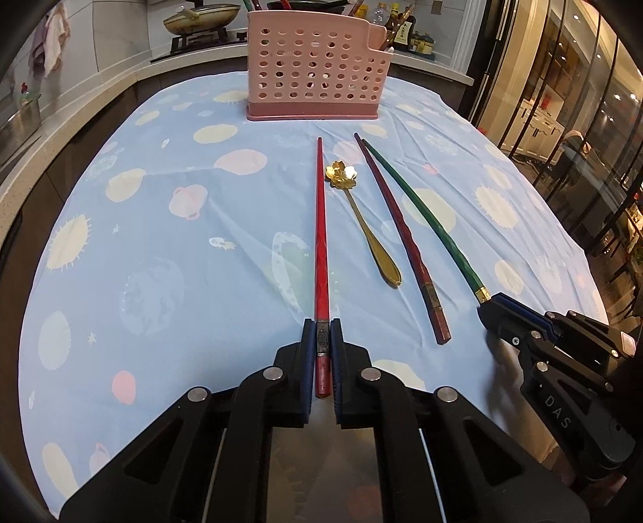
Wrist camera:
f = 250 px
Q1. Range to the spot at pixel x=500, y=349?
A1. Close to 130 mm.

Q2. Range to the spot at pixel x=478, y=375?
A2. Close to 120 mm.

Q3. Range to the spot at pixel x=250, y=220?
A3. Close to 169 mm.

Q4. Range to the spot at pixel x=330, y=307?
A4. Close to 138 mm.

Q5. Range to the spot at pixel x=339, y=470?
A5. Close to 87 mm.

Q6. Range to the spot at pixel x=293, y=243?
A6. Close to 161 mm.

